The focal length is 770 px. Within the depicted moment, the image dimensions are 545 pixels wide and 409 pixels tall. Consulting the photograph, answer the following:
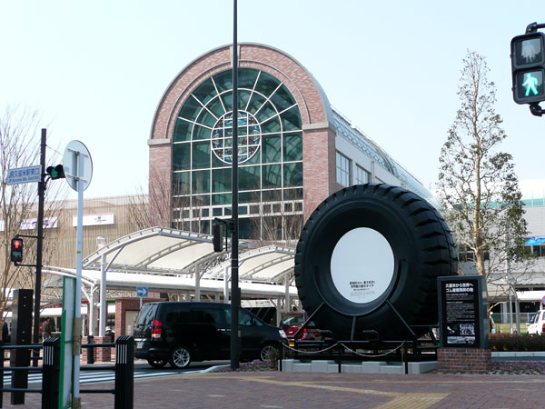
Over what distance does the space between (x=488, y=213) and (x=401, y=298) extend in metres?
14.8

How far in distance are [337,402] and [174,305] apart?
34.0 feet

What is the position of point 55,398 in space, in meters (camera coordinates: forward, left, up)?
(8.79, 2.49, -2.23)

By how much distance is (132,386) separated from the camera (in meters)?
8.84

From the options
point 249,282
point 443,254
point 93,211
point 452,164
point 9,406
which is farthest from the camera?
point 93,211

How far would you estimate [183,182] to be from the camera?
52594 millimetres

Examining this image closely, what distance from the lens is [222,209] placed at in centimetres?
5128

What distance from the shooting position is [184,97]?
173ft

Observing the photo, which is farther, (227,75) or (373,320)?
(227,75)

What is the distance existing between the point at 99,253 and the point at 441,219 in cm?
1369

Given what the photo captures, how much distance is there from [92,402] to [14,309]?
1.85 metres

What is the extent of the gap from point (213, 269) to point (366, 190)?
24982 millimetres

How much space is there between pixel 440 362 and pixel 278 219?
32441mm

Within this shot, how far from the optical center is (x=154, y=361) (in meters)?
20.7

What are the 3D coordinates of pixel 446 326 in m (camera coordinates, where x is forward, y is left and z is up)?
(15.07, -3.42, -2.41)

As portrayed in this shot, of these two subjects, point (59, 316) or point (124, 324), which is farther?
point (59, 316)

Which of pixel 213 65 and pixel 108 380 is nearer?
pixel 108 380

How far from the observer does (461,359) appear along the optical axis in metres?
14.9

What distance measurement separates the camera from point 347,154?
176ft

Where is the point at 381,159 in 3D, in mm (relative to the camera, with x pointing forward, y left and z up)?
(65312, -9339, 3836)

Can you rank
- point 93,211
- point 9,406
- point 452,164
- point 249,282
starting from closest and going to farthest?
point 9,406, point 452,164, point 249,282, point 93,211

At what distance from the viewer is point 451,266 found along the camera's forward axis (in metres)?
15.9

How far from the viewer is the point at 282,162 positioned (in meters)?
50.5
